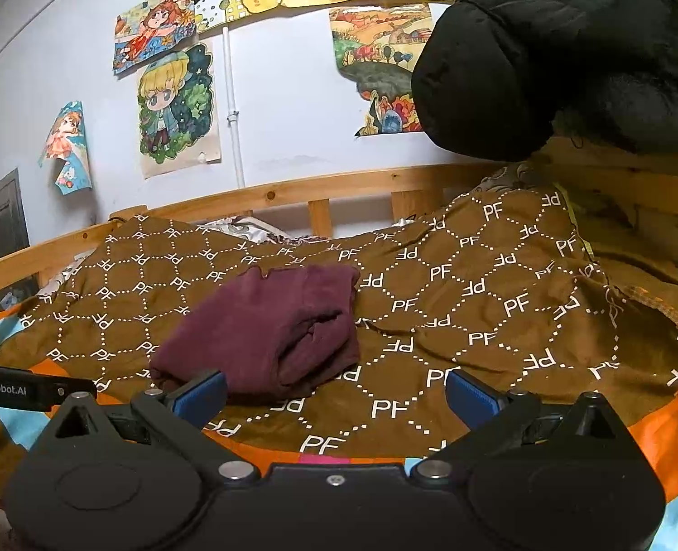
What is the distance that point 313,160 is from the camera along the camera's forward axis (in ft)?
2.56

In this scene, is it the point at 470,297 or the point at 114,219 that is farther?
the point at 114,219

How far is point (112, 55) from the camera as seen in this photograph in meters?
0.71

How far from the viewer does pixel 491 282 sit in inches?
16.00

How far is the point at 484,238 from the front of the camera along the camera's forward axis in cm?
48.4

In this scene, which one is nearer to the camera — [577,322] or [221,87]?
[577,322]

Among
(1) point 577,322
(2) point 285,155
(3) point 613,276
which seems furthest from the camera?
(2) point 285,155

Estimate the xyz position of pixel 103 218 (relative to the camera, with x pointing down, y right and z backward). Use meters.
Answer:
(-0.187, -0.726, -0.859)

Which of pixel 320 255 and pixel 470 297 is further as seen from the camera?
pixel 320 255

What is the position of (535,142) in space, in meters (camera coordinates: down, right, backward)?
(-0.212, 0.306, -0.439)

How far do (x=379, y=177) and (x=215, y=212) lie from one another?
0.39 m

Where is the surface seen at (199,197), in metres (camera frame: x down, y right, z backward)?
(-0.208, -0.365, -0.825)

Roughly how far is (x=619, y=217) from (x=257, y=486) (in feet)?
1.83

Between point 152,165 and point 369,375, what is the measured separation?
0.83m

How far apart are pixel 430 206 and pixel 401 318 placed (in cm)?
39.2

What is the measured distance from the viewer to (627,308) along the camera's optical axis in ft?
0.66

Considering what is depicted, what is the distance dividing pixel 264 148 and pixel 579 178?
2.305 feet

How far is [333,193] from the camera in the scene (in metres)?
0.74

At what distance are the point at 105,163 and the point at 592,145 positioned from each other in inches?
47.30

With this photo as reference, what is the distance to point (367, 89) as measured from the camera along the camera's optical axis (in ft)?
2.37

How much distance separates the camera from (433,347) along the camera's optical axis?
337mm

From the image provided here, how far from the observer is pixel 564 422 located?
68 mm

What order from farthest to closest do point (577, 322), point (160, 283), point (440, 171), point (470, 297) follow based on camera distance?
point (440, 171) → point (160, 283) → point (470, 297) → point (577, 322)
